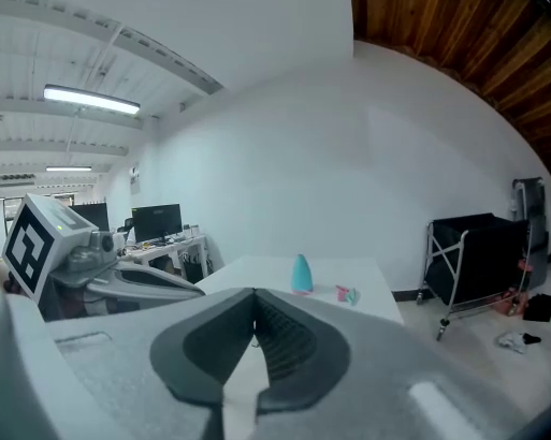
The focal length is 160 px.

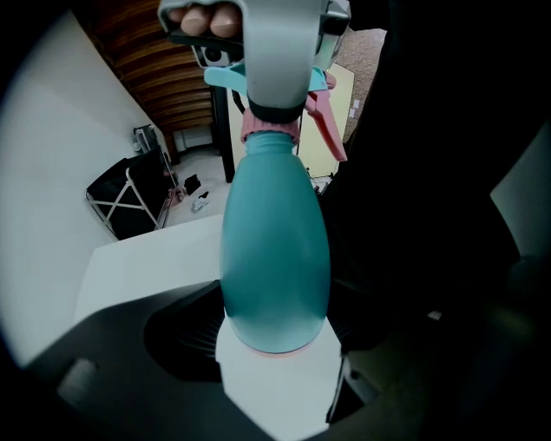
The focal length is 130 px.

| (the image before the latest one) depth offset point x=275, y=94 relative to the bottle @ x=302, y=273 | 0.88 metres. |
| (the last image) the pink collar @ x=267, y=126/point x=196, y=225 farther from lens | Point x=196, y=225. |
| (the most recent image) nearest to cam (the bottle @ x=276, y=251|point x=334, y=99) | The bottle @ x=276, y=251. |
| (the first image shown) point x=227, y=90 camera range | 1.62 metres. |
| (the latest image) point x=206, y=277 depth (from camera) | 0.22 metres. |
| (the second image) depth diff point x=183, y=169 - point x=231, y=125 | 1.14 metres. |
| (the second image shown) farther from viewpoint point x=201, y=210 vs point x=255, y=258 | Point x=201, y=210. |
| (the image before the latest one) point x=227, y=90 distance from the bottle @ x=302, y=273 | 2.21 metres. |
